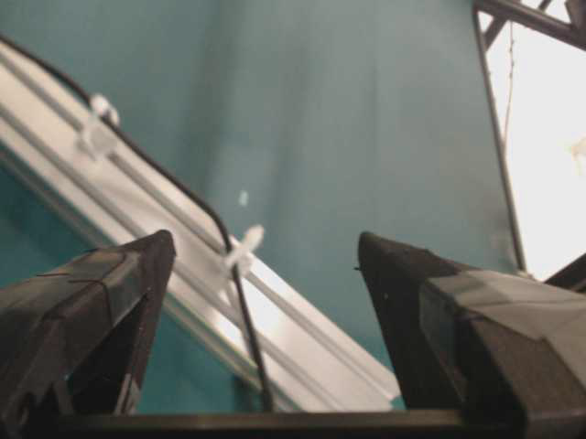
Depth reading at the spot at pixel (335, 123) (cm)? 51.9
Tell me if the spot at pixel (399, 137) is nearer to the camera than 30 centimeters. No
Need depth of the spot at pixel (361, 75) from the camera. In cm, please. 56.7
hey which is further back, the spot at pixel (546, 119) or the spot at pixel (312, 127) spot at pixel (546, 119)
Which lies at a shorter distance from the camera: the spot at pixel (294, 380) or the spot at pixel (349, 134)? spot at pixel (294, 380)
